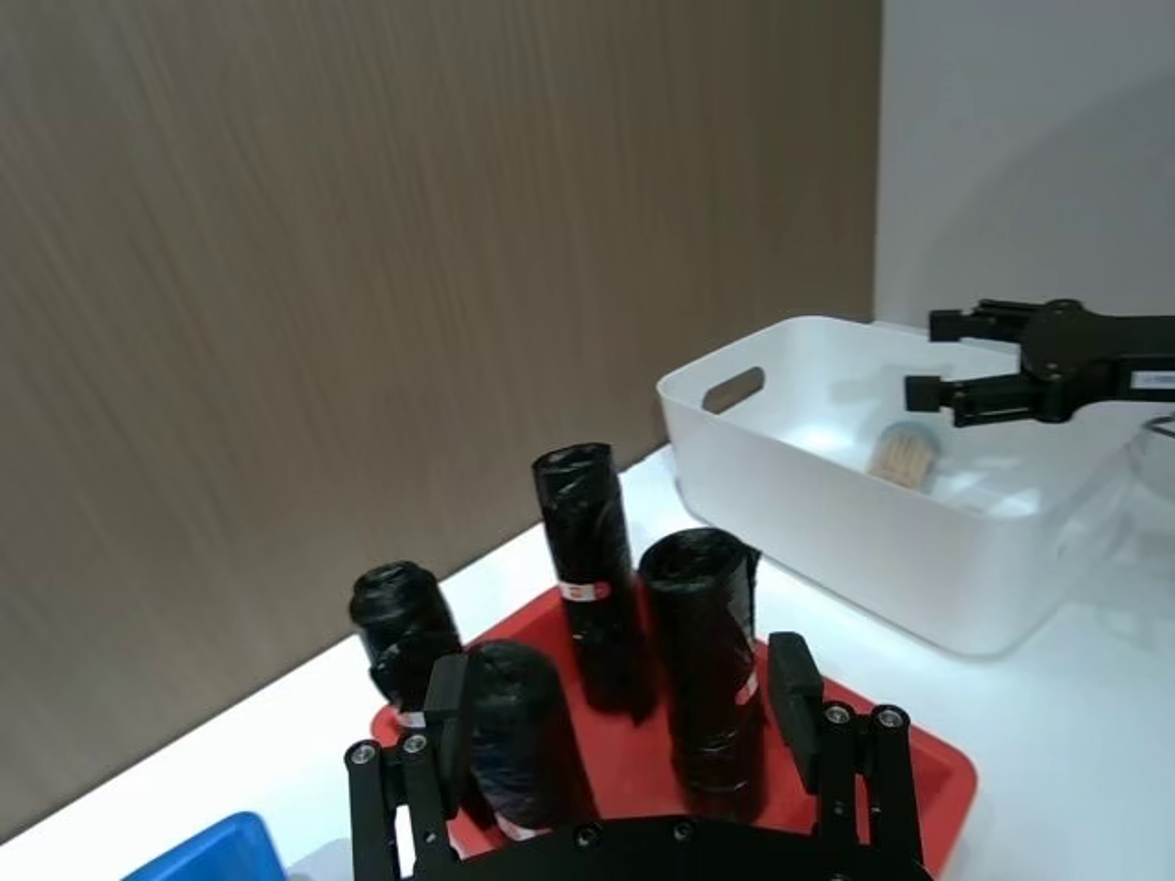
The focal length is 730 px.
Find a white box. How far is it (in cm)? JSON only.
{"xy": [964, 560], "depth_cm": 39.7}
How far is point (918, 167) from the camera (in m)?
0.80
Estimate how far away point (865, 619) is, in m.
0.48
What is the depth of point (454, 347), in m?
0.54
